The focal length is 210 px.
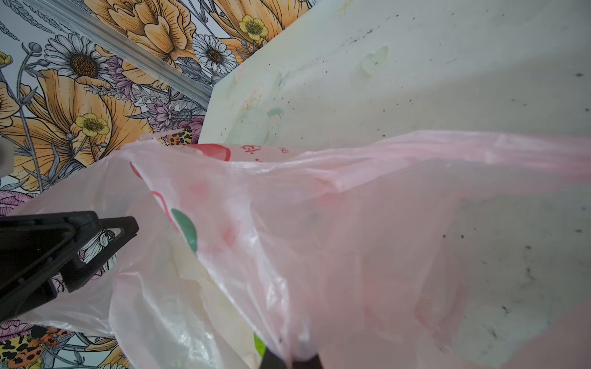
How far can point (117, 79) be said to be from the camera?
0.593 meters

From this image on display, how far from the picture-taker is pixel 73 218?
18.5 centimetres

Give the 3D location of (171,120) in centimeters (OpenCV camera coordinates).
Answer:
(-39.6, -23.3, 69.1)

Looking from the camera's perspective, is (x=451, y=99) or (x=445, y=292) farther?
(x=451, y=99)

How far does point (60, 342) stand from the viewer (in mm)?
539

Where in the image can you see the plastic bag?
[351,224]

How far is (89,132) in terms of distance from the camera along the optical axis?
1.831ft

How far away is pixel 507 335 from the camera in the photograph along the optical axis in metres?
0.130

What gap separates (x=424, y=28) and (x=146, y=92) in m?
0.734

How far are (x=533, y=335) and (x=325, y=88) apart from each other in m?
0.304

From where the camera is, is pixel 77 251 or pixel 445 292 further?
pixel 77 251

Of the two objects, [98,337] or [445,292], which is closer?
[445,292]

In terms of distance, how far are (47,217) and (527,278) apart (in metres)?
0.362

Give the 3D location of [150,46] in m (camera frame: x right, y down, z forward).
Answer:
(-0.400, -0.398, 0.594)

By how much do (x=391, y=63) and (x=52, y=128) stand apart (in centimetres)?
75.7

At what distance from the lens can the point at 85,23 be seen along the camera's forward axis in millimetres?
531

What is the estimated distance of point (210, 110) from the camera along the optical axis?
2.207ft

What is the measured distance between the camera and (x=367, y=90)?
9.91 inches
